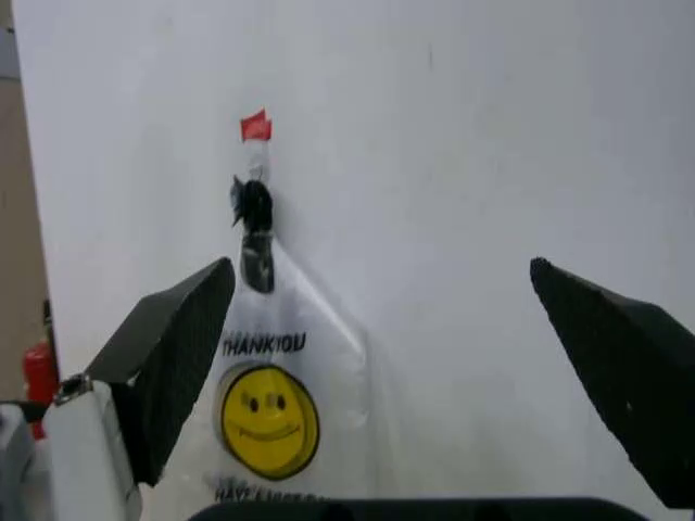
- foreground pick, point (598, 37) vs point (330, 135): point (598, 37)
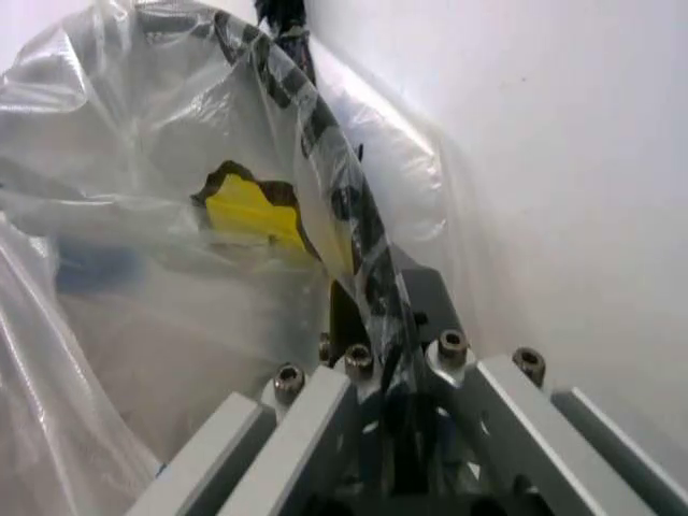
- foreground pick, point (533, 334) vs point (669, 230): point (669, 230)
